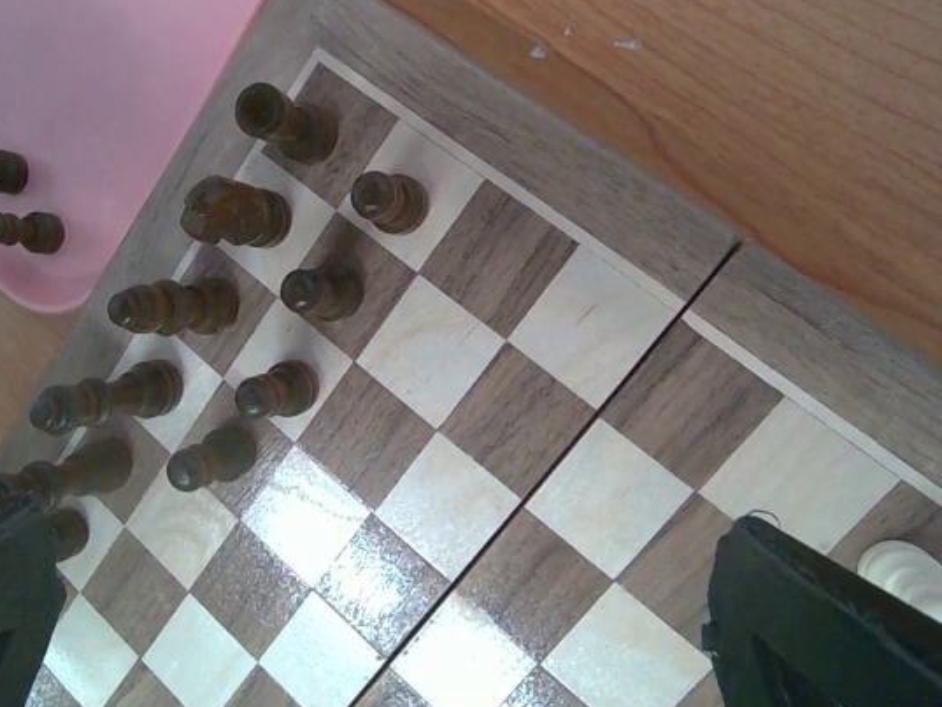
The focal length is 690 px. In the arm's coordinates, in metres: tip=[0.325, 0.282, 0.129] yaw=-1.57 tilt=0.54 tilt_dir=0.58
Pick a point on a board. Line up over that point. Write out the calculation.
Board: at (504, 488)
Going straight down, the gripper lands at: (497, 431)
Gap right in the image ≈ 0.002 m
Gap up in the image ≈ -0.015 m
Image right, in the arm's axes = (cos(yaw), sin(yaw)) = (cos(-1.57), sin(-1.57)) = (0.001, -1.000)
Image up, in the arm's axes = (-sin(yaw), cos(yaw)) = (1.000, 0.001)
Move = gap right × image right + gap up × image up = 0.002 × (0.001, -1.000) + (-0.015) × (1.000, 0.001) = (-0.015, -0.002) m
Goal = tip + move = (0.325, 0.282) + (-0.015, -0.002) = (0.310, 0.280) m
Distance to move = √((-0.015)² + (-0.002)²) = 0.015 m
Lined up before the move (within 0.02 m)? 0.015 < 0.02, so yes
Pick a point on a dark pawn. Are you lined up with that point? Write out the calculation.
Dark pawn: at (300, 132)
Going straight down, the gripper lands at: (497, 431)
Gap right in the image ≈ -0.049 m
Gap up in the image ≈ 0.078 m
Image right, in the arm's axes = (cos(yaw), sin(yaw)) = (cos(-1.57), sin(-1.57)) = (0.001, -1.000)
Image up, in the arm's axes = (-sin(yaw), cos(yaw)) = (1.000, 0.001)
Move = gap right × image right + gap up × image up = -0.049 × (0.001, -1.000) + 0.078 × (1.000, 0.001) = (0.078, 0.049) m
Goal = tip + move = (0.325, 0.282) + (0.078, 0.049) = (0.403, 0.331) m
Distance to move = √(0.078² + 0.049²) = 0.092 m
Lined up (within 0.02 m)? 0.092 ≥ 0.02, so no
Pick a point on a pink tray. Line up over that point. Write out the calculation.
Pink tray: at (67, 21)
Going straight down, the gripper lands at: (497, 431)
Gap right in the image ≈ -0.160 m
Gap up in the image ≈ 0.135 m
Image right, in the arm's axes = (cos(yaw), sin(yaw)) = (cos(-1.57), sin(-1.57)) = (0.001, -1.000)
Image up, in the arm's axes = (-sin(yaw), cos(yaw)) = (1.000, 0.001)
Move = gap right × image right + gap up × image up = -0.160 × (0.001, -1.000) + 0.135 × (1.000, 0.001) = (0.135, 0.160) m
Goal = tip + move = (0.325, 0.282) + (0.135, 0.160) = (0.460, 0.442) m
Distance to move = √(0.135² + 0.160²) = 0.209 m
Lined up before the move (within 0.02 m)? 0.209 ≥ 0.02, so no
